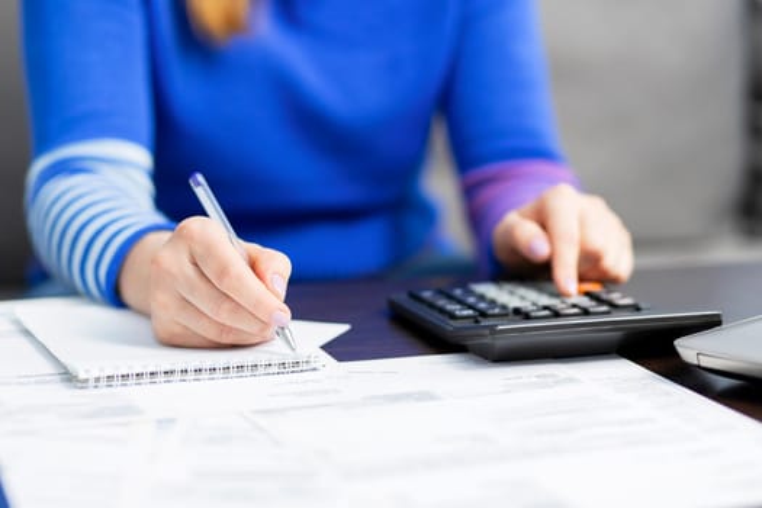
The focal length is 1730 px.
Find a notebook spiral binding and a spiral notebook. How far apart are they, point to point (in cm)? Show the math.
Notebook spiral binding: at (192, 372), depth ≈ 92.8 cm
Spiral notebook: at (154, 362), depth ≈ 93.3 cm
Offset across the image ≈ 2.1 cm
Depth offset = 93.3 - 92.8 = 0.5 cm
Straight-line distance = √(offset across the image² + depth offset²) = √(2.1² + 0.5²) = 2.2 cm
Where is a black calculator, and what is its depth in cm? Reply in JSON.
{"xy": [543, 320], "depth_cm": 97.1}
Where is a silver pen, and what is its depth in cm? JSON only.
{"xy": [231, 234], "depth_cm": 98.9}
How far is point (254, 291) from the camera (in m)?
0.952
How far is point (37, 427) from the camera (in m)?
0.839
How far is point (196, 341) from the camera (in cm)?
97.9
